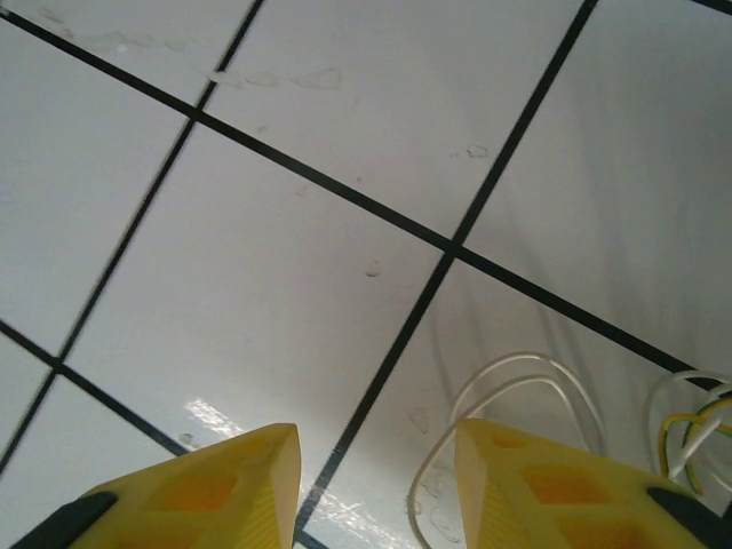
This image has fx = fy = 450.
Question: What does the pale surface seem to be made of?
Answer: It seems to be made of glossy ceramic tiles.

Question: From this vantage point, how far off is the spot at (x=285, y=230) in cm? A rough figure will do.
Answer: 15 centimeters

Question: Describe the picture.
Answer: Two yellow gripper fingers point over a white tiled surface with dark grout lines, with some loose white, yellow and green wires at the lower right.

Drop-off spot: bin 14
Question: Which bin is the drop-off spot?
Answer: Bin 14

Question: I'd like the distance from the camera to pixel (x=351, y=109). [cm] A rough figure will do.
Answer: 15 centimeters

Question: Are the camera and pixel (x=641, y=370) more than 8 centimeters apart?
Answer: yes

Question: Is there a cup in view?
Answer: No, there isn't.

